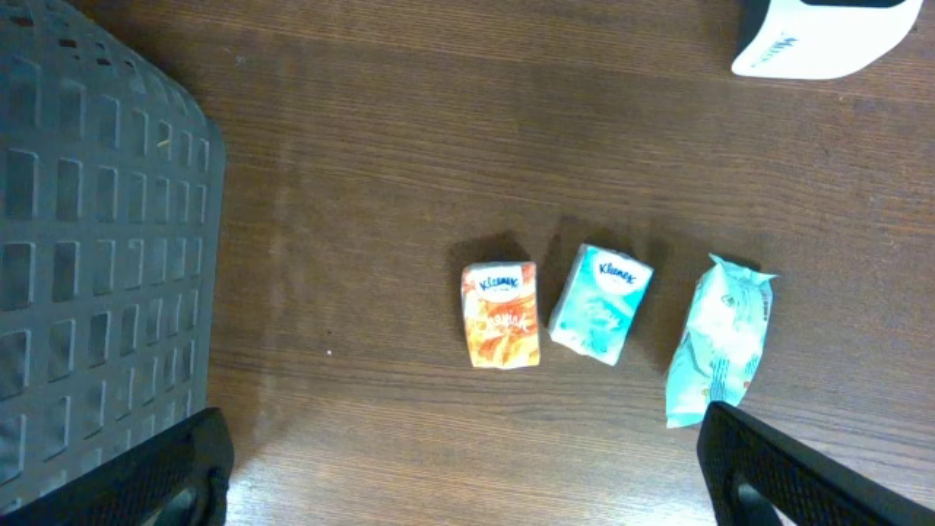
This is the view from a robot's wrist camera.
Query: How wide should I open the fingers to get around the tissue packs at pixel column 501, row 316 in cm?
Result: roughly 5.3 centimeters
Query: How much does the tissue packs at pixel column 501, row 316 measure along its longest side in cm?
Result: That's around 7.8 centimeters.
